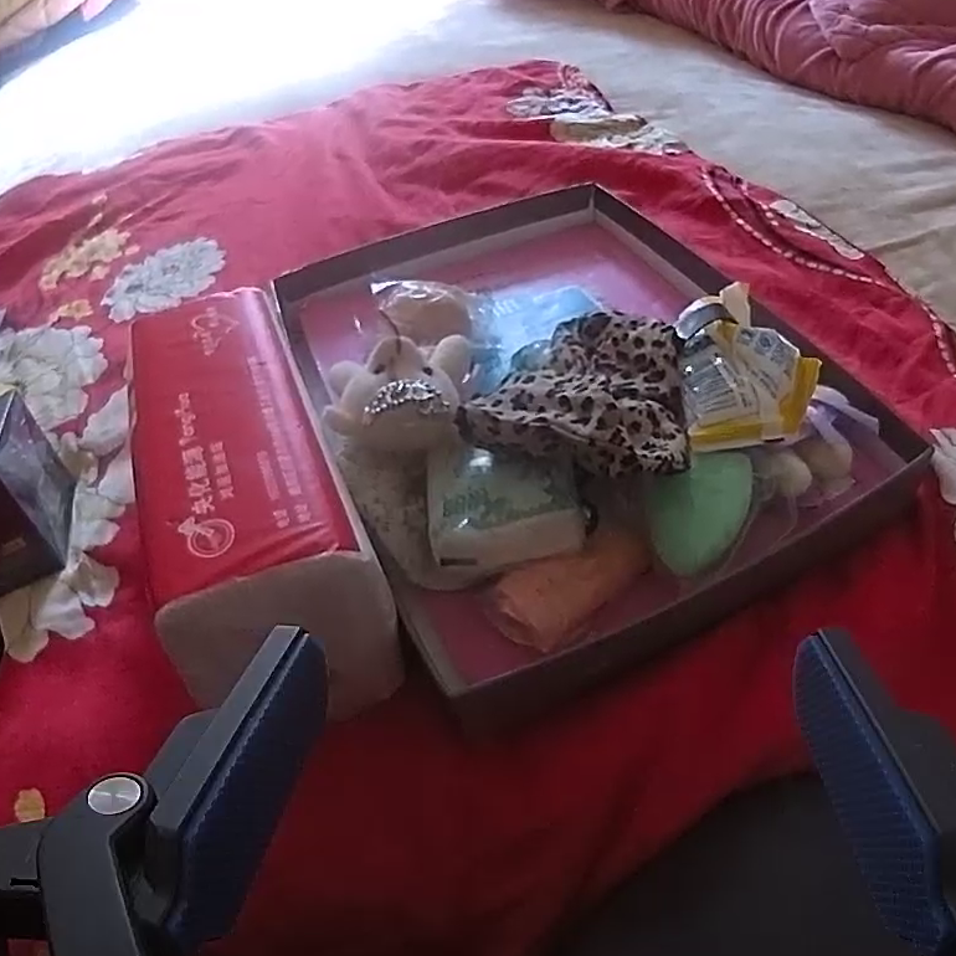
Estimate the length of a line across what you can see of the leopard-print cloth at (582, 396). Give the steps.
Real size ≈ 8.3 cm
Opposite edges: (464, 406), (679, 389)
Size in the image = √((679 - 464)² + (406 - 389)²) = 216 px
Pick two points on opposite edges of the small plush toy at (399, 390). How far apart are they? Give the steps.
Real size ≈ 4.6 cm
Opposite edges: (399, 334), (399, 452)
Size in the image = 452 - 334 = 118 px
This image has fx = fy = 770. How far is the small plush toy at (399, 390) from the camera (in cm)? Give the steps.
Depth = focal length · real size / size in the image = 770 · 4.6 / 118 = 30.0 cm
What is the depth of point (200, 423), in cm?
26.2
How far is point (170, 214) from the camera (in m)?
0.602
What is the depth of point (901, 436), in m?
0.322
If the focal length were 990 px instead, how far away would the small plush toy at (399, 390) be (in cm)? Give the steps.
Depth = focal length · real size / size in the image = 990 · 4.6 / 118 = 38.6 cm
